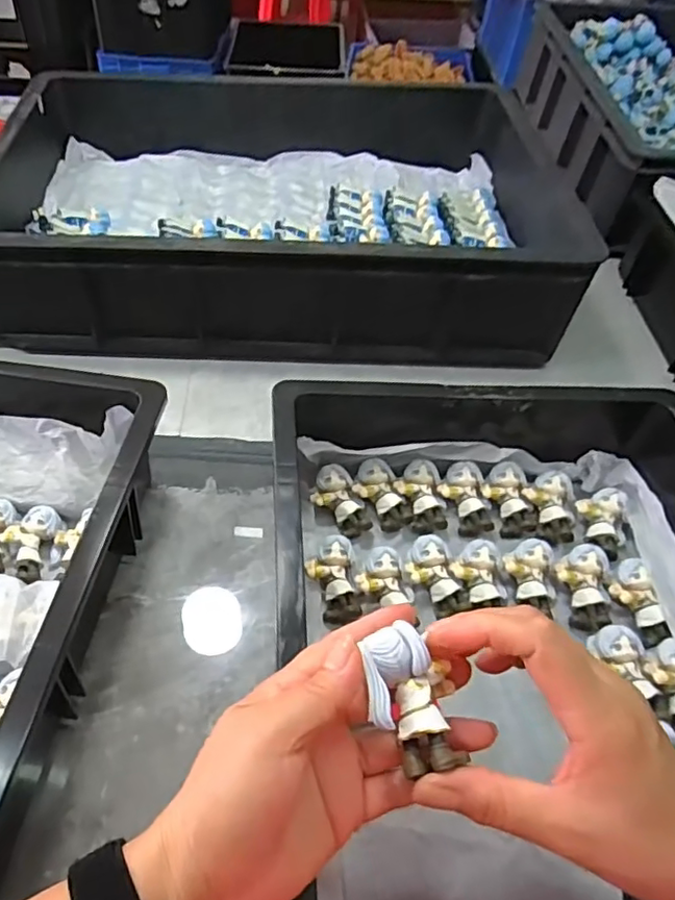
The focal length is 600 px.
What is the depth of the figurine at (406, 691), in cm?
25.3
